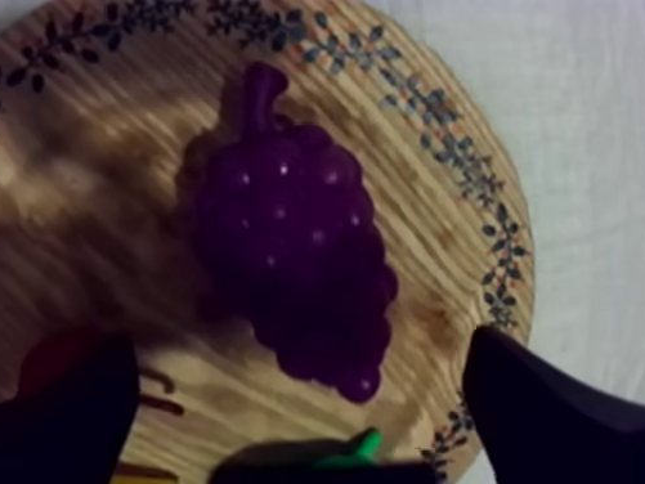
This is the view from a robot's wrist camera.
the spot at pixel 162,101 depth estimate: 18.6 cm
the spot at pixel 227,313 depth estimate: 21.4 cm
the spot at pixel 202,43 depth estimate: 18.2 cm
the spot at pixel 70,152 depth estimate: 18.1 cm
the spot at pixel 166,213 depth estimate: 19.9 cm
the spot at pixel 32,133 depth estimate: 17.3 cm
